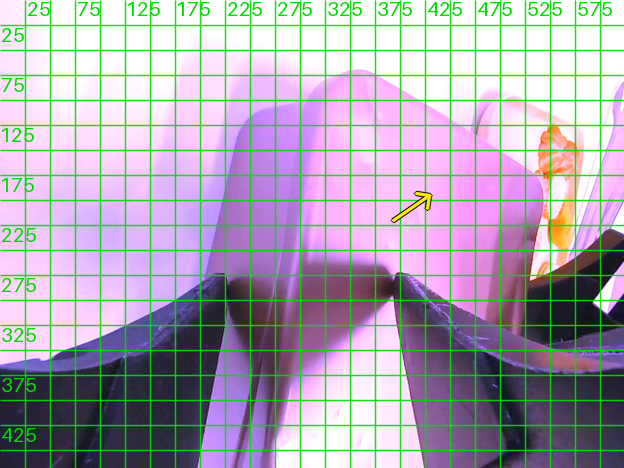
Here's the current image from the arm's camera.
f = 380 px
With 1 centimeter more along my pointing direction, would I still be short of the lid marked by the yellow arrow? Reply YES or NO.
YES.
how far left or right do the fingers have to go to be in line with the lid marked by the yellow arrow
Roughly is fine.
Right: 5 centimeters.
